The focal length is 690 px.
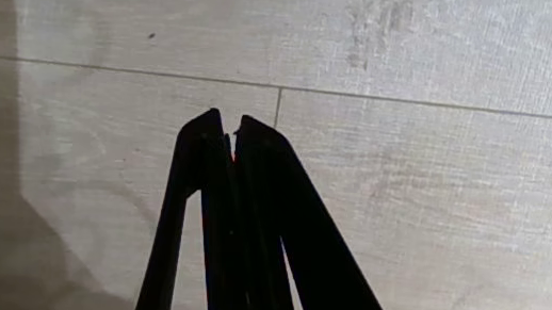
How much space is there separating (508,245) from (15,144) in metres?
0.362

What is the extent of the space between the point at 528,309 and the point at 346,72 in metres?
0.233

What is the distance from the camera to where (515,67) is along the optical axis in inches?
19.28

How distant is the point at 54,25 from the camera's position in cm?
44.0

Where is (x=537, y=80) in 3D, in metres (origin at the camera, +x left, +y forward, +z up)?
(-0.173, 0.494, 0.051)

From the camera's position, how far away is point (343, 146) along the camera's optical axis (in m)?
0.490

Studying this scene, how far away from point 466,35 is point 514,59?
0.037 metres

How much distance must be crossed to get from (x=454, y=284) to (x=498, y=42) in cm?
17.9

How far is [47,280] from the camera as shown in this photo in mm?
490

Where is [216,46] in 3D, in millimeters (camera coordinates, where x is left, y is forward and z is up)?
(42, 458, 73)

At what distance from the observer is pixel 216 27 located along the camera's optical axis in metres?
0.455

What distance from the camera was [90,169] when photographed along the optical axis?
47.1 cm

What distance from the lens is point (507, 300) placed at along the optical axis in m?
0.542

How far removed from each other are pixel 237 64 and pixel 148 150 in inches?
3.35

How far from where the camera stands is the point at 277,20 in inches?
18.08

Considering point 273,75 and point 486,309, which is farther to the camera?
point 486,309

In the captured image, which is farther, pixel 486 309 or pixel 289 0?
pixel 486 309

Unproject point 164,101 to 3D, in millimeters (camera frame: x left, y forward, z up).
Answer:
(78, 465, 37)

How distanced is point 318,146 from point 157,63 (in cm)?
12.5

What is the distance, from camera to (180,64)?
1.505ft
